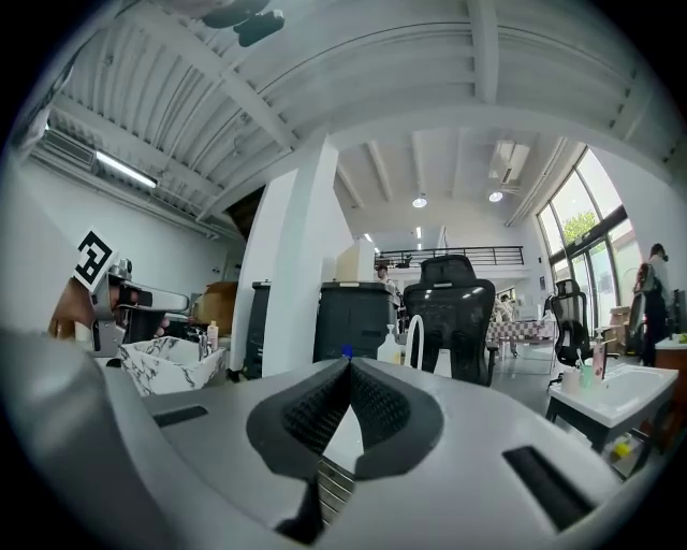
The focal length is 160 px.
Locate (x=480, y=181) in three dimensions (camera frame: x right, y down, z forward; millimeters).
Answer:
(4785, -3485, 4344)

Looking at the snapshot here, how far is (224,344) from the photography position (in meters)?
1.455

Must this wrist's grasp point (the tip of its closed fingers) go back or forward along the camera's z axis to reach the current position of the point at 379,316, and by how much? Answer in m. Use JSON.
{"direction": "forward", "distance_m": 0.884}

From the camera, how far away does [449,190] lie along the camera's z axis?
5317 millimetres

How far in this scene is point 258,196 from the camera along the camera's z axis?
2.145 m

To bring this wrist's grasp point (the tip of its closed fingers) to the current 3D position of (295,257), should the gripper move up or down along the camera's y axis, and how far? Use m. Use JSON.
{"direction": "up", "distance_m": 0.173}

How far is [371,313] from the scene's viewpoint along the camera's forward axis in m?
1.009

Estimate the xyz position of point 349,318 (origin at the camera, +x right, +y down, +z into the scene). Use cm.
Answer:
(1.0, 27.0, 104.1)

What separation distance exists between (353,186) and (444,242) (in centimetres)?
424.6

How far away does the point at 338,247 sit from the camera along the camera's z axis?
3.138 meters

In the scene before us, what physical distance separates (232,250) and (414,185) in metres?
6.792

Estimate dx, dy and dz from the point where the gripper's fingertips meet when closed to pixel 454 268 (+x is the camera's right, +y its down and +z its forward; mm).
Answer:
(595, -105, 690)

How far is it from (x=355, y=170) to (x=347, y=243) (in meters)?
3.597

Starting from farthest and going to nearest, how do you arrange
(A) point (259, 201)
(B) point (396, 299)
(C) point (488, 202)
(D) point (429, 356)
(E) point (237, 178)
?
1. (C) point (488, 202)
2. (A) point (259, 201)
3. (E) point (237, 178)
4. (B) point (396, 299)
5. (D) point (429, 356)

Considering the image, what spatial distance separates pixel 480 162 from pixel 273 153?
6.094 meters

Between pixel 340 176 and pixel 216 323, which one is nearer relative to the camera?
pixel 216 323

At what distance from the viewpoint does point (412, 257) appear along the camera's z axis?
20.281 ft

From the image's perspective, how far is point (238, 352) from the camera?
137.3 centimetres

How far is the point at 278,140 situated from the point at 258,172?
1.809ft

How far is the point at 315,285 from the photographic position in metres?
1.059

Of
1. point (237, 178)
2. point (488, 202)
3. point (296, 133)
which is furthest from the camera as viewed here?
point (488, 202)

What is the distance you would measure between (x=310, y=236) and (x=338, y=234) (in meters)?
2.235

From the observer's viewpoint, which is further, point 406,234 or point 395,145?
point 406,234

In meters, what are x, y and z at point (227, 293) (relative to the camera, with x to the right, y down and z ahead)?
(-1.359, 0.185, 1.568)

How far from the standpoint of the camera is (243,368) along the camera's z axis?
1.268 meters

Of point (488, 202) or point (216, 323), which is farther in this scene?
point (488, 202)

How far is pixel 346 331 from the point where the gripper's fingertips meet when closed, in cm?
96.9
